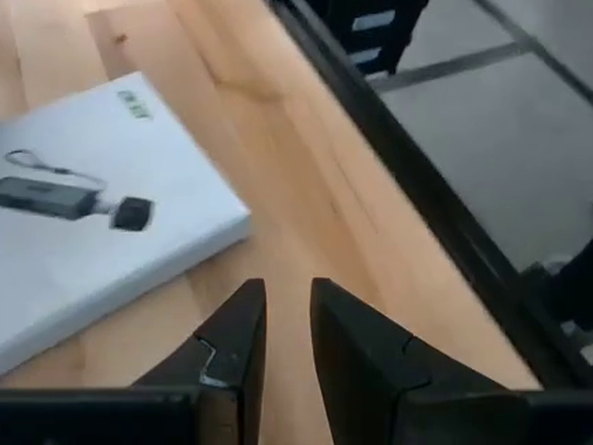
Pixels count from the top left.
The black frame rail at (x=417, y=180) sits 18.6 centimetres from the camera.
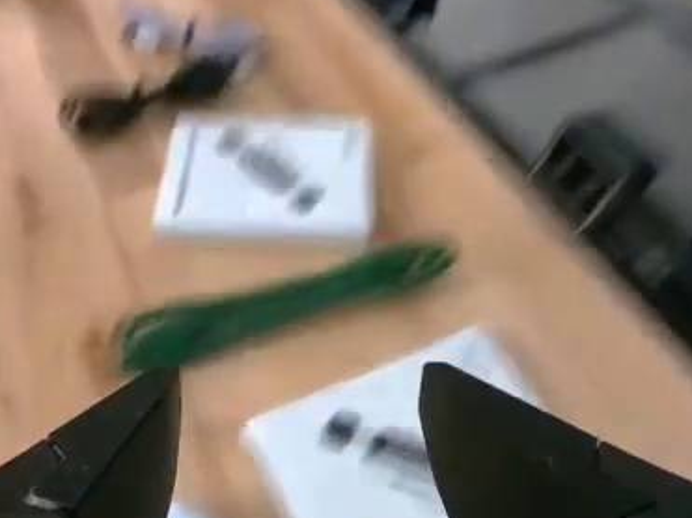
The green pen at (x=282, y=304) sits 29.7 centimetres from the camera.
